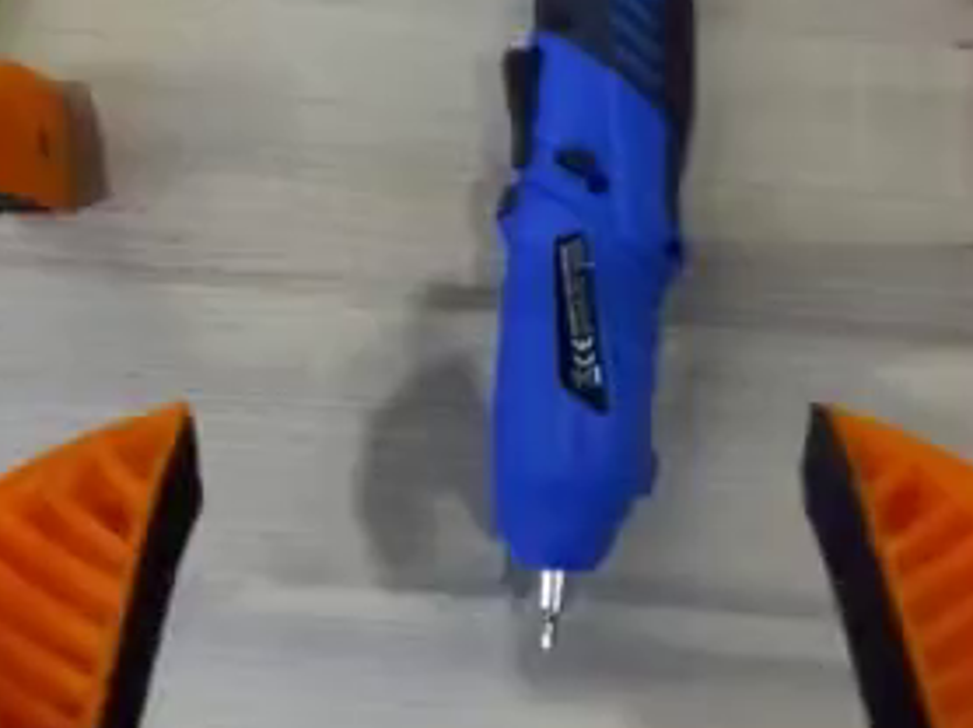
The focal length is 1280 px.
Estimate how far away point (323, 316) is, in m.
0.398
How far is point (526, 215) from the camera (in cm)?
35.9
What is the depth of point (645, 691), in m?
0.402
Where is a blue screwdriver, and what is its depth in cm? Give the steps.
Pixel: (603, 64)
Opposite edges: (507, 252), (682, 260)
Apparent size = sqrt((682 - 507)^2 + (260 - 252)^2) = 175 px
Real size: about 5.1 cm
Distance from the camera = focal length * real size / apparent size = 1280 * 5.1 / 175 = 37.3 cm
